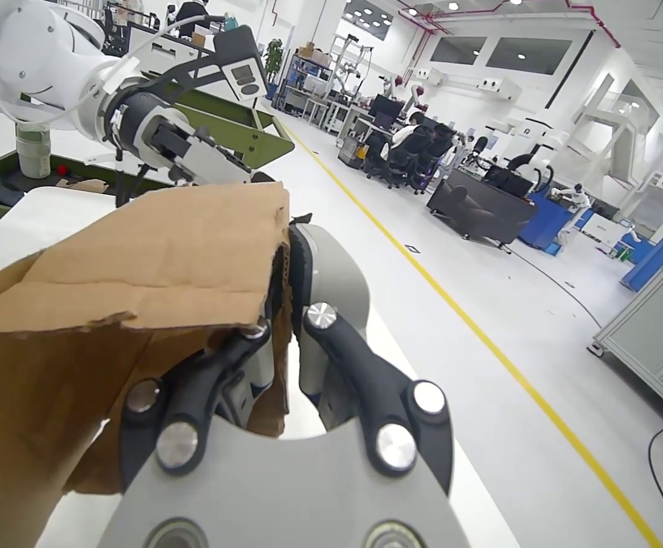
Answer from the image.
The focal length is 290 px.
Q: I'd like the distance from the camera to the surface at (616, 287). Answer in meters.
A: 5.363m
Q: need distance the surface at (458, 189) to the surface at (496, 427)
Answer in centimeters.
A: 302.6cm
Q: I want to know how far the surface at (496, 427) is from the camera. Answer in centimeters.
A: 138.4cm
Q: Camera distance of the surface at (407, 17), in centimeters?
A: 708.3cm
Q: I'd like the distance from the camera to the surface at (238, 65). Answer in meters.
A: 0.241m
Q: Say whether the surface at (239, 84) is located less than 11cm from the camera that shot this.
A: No
